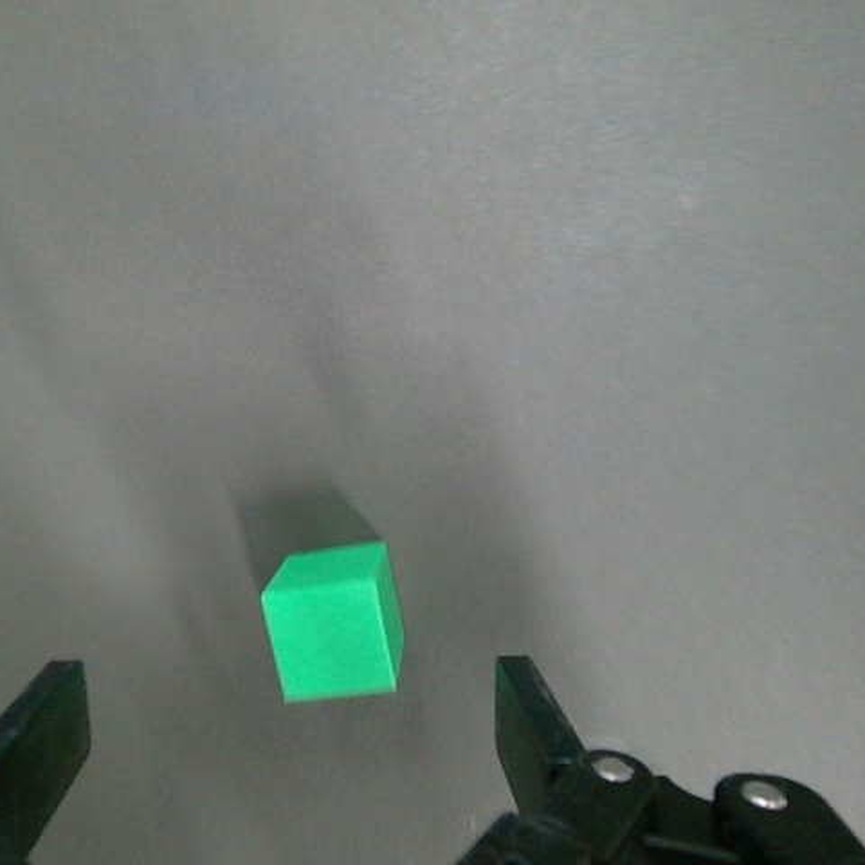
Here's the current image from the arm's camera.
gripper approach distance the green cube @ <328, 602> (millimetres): 38
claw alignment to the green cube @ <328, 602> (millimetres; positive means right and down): 8, -12
